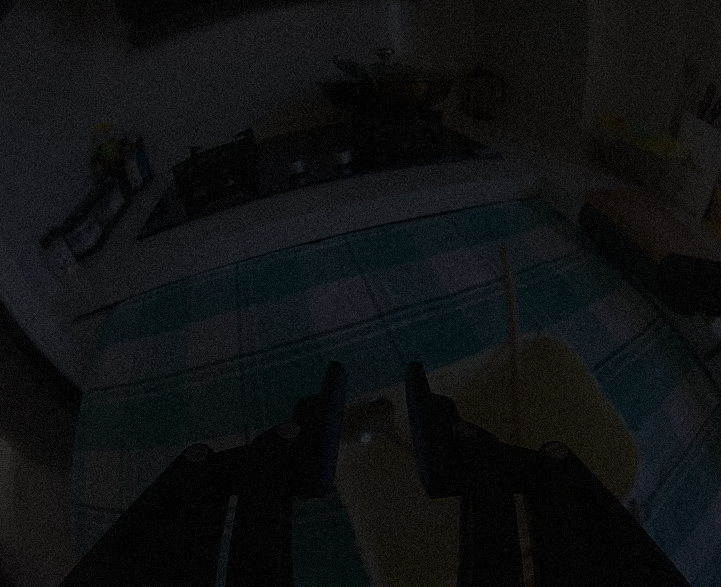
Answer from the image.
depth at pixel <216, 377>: 32 centimetres.
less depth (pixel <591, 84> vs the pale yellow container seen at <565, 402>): The pale yellow container seen at <565, 402>.
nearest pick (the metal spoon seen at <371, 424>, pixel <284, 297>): The metal spoon seen at <371, 424>.
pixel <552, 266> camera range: 39 centimetres.
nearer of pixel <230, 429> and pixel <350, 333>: Pixel <230, 429>.
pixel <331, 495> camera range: 22 centimetres.
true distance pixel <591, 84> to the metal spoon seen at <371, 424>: 84 centimetres.
